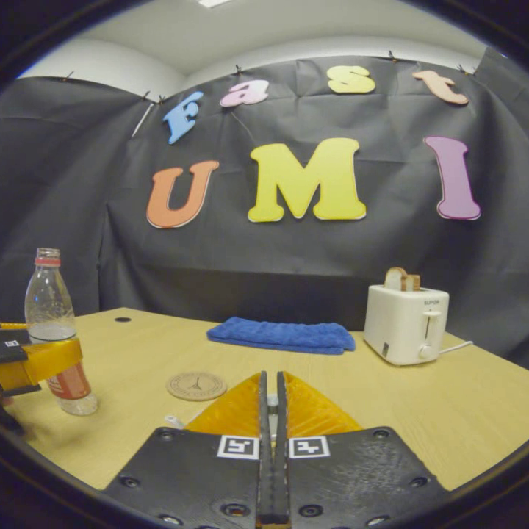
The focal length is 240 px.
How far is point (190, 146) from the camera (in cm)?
85.0
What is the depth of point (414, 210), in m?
0.571
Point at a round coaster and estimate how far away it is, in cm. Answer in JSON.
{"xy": [192, 386], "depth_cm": 33.2}
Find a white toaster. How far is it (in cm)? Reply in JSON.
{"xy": [405, 320], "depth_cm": 40.4}
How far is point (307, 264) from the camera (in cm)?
69.9
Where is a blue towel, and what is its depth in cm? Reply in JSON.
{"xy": [322, 339], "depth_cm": 57.7}
